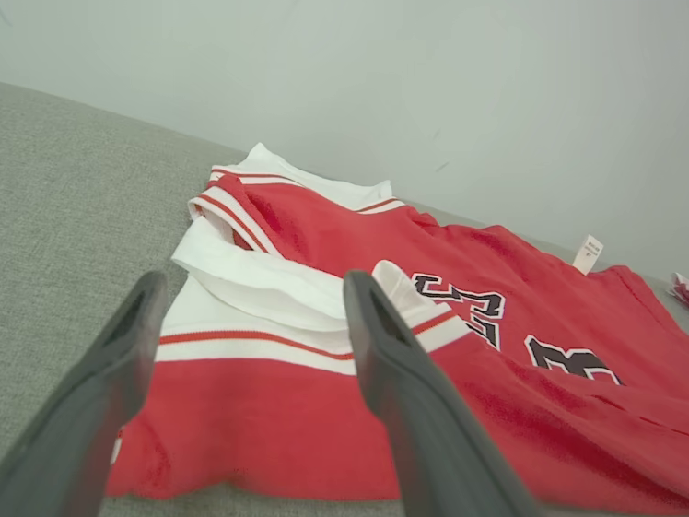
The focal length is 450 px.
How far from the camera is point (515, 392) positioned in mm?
216

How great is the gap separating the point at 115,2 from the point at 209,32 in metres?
0.100

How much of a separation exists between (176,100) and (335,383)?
0.420 m

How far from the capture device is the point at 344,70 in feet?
1.661

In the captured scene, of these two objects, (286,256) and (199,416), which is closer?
(199,416)

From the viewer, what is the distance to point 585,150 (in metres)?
0.644

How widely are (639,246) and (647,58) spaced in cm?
29.2

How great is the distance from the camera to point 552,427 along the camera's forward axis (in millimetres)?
216

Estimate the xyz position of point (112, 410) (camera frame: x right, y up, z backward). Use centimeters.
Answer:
(-3.8, -2.5, -6.8)

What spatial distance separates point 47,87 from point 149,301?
489 millimetres

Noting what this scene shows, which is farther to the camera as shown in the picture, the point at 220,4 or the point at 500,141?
the point at 500,141

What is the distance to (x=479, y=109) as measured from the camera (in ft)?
1.885

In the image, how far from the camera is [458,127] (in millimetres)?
584

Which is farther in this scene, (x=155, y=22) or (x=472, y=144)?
(x=472, y=144)

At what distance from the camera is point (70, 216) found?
0.204 m

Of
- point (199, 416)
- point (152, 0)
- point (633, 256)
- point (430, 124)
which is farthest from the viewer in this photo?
point (633, 256)

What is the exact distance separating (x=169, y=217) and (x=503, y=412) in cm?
18.9

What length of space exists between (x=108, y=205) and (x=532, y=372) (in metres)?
0.234

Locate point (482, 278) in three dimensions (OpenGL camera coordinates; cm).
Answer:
(8.5, -1.3, -31.1)

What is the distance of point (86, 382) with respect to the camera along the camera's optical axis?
66mm

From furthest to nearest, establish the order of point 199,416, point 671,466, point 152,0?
point 152,0 > point 671,466 > point 199,416

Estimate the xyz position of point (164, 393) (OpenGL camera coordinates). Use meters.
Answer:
(-0.060, -0.046, -0.143)

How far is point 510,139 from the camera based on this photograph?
60.9 centimetres
